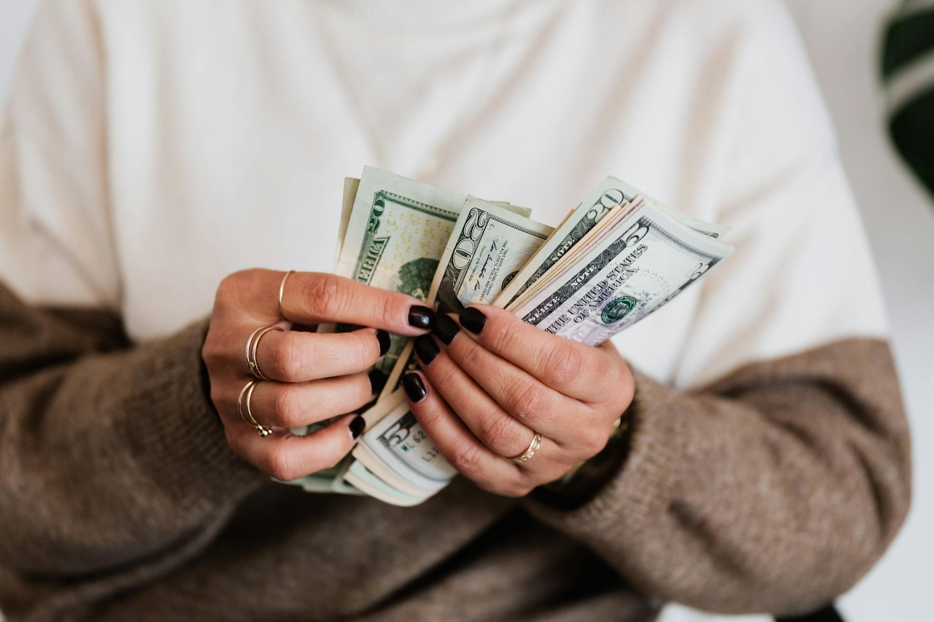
<question>Tell me the actual length of the gold ring @ (248, 411). (Unit: cm)</question>
<answer>around 2.1 cm</answer>
<question>What is the real-world size of the fan of banknotes at its longest (cm)?</question>
<answer>around 17.1 cm</answer>
<question>What's the camera's distance to the gold ring @ (248, 411) (cm)?</question>
<answer>around 31.3 cm</answer>
